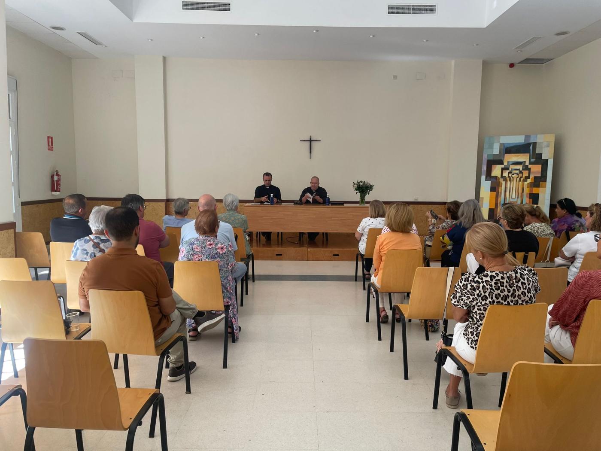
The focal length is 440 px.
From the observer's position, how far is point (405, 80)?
8.77 meters

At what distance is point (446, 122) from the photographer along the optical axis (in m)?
8.83

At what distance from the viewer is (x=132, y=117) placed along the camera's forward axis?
8859 mm

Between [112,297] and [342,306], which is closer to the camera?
[112,297]

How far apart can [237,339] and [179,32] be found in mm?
5375

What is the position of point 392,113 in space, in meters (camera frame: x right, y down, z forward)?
(1.85, -2.24, 8.84)

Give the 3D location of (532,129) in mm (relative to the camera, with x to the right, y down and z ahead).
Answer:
(4650, -1914, 8828)

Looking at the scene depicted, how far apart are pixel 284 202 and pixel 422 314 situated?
5367 millimetres

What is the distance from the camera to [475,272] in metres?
3.29

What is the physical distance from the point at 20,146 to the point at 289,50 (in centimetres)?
480

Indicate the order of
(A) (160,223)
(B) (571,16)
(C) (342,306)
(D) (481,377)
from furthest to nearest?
(A) (160,223) > (B) (571,16) > (C) (342,306) > (D) (481,377)

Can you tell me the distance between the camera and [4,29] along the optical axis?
164 inches

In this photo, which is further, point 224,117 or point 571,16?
point 224,117

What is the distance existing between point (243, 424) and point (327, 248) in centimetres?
488

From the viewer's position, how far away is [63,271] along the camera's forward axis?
3.88 metres

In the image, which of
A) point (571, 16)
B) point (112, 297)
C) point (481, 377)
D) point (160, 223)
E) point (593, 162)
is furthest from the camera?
point (160, 223)

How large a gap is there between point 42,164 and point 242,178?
360cm

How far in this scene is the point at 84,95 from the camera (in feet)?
28.9

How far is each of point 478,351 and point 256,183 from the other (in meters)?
7.20

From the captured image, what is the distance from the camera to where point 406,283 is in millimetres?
3697

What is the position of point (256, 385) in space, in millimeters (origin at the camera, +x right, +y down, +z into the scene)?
(-292, 1055, 2898)

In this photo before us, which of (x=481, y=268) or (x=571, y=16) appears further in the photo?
(x=571, y=16)

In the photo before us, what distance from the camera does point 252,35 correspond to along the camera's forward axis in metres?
7.08
